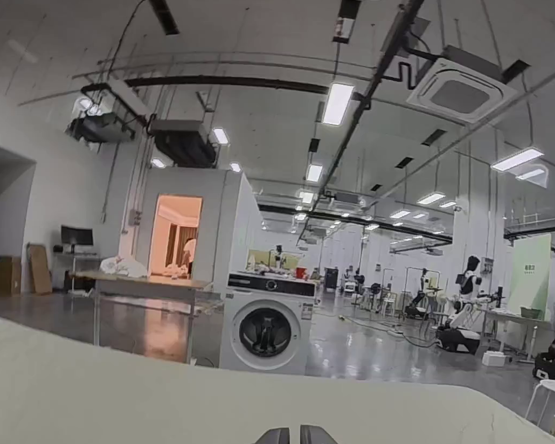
The camera sees the spot at pixel (203, 98) at a depth of 7.9 meters.
Comparing the spot at pixel (457, 368) and the spot at pixel (481, 254), the smaller distance from the camera belongs to the spot at pixel (457, 368).
The camera sees the spot at pixel (437, 66) at a depth of 2.8 meters.
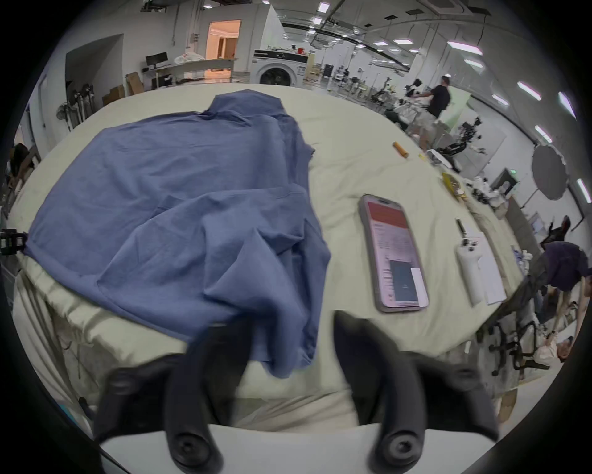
The camera sees the spot at pixel (354, 218) at a depth of 0.2 meters.
Comparing the spot at pixel (151, 231) and the spot at pixel (260, 351), the smaller distance from the camera belongs to the spot at pixel (260, 351).
The camera sees the spot at pixel (372, 145) at a depth of 0.4 meters.
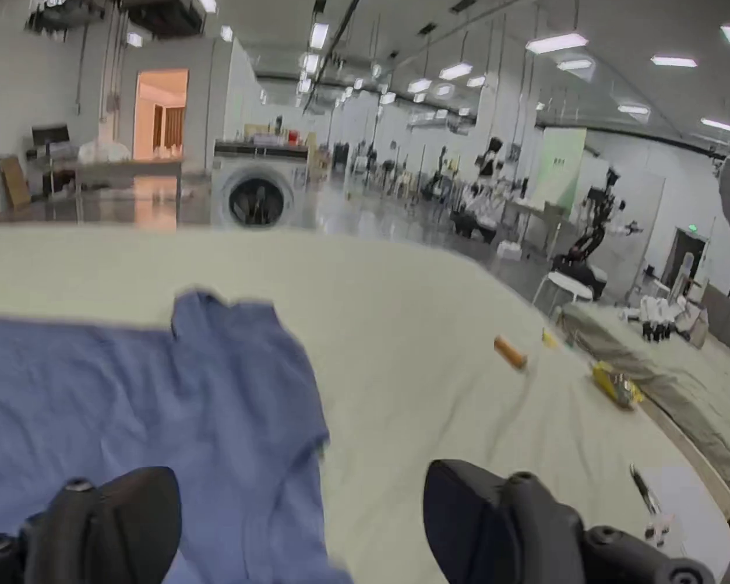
The camera sees the spot at pixel (436, 228) at a depth of 5.2 meters.
Comparing the spot at pixel (186, 94) and the spot at pixel (43, 182), the smaller distance from the camera belongs to the spot at pixel (43, 182).
The camera sees the spot at pixel (581, 346) at a depth of 1.3 meters.
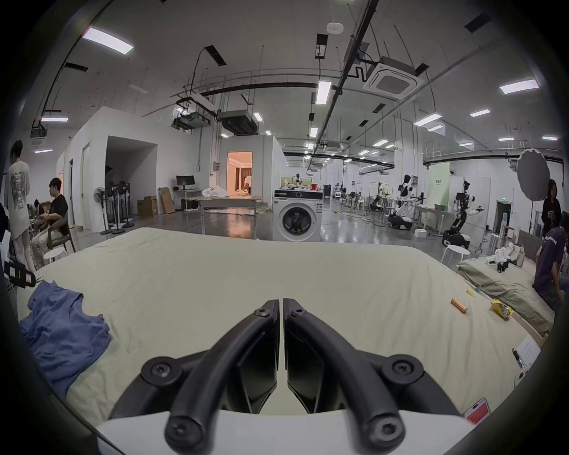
The camera sees the spot at pixel (371, 223) at a depth of 4.7 meters.
Comparing the spot at pixel (384, 154) and the spot at pixel (188, 216), the smaller distance from the camera belongs to the spot at pixel (188, 216).
The camera sees the spot at pixel (252, 271) at a depth of 0.6 meters.
